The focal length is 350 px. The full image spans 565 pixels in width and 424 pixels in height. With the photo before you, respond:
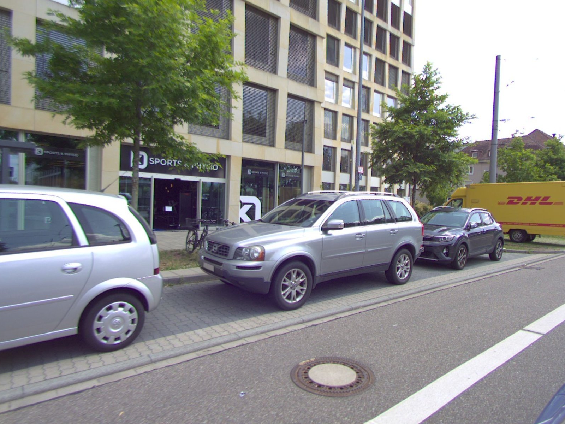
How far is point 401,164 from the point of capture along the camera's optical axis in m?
15.3

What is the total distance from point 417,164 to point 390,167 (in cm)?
138

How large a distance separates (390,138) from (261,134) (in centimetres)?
676

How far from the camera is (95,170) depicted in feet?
45.3

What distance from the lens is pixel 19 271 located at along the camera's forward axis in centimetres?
312

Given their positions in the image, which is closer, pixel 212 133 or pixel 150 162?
pixel 150 162

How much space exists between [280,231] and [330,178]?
32423 millimetres

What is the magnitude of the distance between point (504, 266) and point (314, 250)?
6.76 m

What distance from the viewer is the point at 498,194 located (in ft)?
55.2

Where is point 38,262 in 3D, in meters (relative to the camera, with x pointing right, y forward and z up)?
(-2.19, 3.25, -0.43)

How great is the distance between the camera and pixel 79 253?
11.3ft

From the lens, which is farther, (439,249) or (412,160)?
(412,160)

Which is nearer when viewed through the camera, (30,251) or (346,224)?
(30,251)

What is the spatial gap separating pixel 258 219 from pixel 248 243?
1.61 metres

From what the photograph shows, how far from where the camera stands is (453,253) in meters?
8.47

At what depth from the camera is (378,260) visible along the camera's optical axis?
631cm

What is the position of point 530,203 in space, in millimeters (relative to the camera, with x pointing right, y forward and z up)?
(11489, 15821, 368)

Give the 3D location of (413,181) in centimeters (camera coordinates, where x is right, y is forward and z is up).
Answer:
(540, 1421, 121)

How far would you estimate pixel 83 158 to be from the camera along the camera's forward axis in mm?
13569

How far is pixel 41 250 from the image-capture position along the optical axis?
10.7 feet

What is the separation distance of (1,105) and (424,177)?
1519 centimetres

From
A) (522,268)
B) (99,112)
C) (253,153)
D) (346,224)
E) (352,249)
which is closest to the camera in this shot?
(346,224)

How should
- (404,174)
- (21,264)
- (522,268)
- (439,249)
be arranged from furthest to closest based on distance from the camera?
(404,174) > (522,268) > (439,249) > (21,264)
